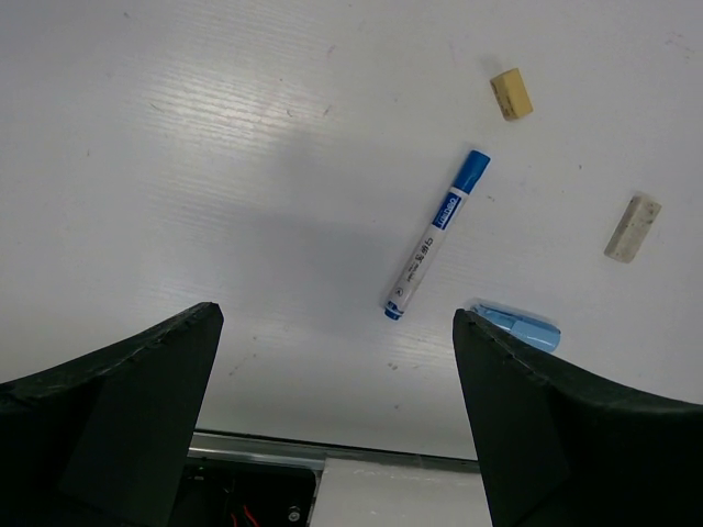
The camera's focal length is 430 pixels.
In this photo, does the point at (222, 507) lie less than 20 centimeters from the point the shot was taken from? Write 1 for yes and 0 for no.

0

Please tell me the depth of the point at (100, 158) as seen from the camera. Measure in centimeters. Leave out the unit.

29.5

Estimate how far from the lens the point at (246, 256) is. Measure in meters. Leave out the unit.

0.326

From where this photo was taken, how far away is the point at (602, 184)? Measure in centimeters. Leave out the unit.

34.9

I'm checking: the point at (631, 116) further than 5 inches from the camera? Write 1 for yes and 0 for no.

1

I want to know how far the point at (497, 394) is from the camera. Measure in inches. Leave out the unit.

4.1

